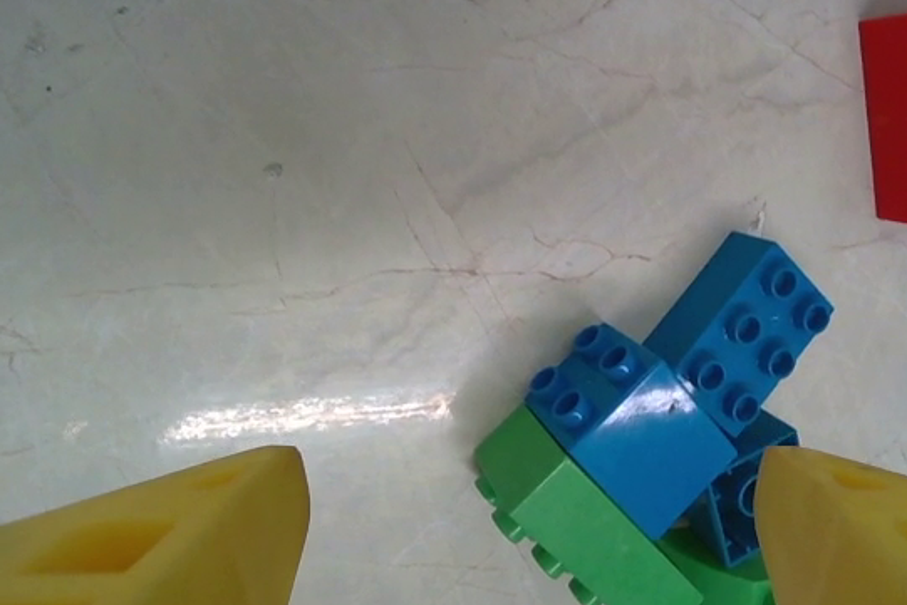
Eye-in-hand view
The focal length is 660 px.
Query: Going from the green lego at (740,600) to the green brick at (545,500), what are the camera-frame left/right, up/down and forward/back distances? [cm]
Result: Left: 5.6 centimeters; up: 4.2 centimeters; back: 3.1 centimeters
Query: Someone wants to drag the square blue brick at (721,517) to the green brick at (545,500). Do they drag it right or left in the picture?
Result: Left
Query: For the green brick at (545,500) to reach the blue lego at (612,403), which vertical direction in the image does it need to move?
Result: Up
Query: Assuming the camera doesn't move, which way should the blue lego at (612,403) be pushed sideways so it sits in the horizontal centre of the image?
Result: Left
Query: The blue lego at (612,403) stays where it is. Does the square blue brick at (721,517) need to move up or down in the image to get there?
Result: Up
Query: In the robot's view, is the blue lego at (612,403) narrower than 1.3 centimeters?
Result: No
